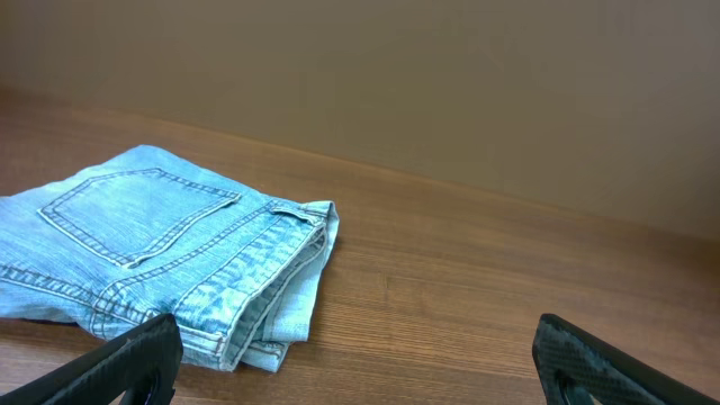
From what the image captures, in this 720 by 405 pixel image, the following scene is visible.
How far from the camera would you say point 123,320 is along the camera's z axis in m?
0.220

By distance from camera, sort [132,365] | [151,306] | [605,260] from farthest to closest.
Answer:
[605,260] > [151,306] > [132,365]

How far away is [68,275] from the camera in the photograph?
0.232 meters

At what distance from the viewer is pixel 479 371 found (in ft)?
1.012

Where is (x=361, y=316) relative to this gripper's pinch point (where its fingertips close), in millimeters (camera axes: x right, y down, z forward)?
(1, 69, 235)

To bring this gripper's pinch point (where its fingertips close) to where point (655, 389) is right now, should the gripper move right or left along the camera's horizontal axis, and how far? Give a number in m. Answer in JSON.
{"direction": "right", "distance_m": 0.049}

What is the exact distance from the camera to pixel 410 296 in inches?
14.52

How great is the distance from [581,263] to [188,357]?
51.2cm

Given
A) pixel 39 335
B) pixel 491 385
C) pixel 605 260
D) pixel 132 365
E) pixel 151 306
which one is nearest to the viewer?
pixel 132 365

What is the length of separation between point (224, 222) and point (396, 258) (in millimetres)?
195

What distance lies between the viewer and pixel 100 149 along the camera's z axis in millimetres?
461

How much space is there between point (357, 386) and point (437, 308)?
125mm

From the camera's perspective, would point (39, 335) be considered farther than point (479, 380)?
No

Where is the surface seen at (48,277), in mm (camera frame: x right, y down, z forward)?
(-197, 47, 228)

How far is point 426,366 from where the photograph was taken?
0.987ft

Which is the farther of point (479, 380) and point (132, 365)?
point (479, 380)

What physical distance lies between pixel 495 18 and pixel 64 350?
59.0 centimetres

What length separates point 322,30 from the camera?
1.688 feet

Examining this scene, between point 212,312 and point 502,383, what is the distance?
9.49 inches

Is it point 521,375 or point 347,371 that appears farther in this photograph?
point 521,375

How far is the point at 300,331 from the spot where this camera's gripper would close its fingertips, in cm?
18.6

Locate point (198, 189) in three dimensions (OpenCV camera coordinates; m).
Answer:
(-0.161, -0.014, 0.360)

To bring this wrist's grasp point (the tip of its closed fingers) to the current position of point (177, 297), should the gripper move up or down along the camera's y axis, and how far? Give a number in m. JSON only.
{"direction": "down", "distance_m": 0.025}

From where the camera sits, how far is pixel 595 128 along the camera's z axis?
59.6cm

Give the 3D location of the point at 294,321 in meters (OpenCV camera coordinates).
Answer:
(-0.050, 0.087, 0.269)

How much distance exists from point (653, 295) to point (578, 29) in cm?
38.4

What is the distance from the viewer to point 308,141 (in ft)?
1.970
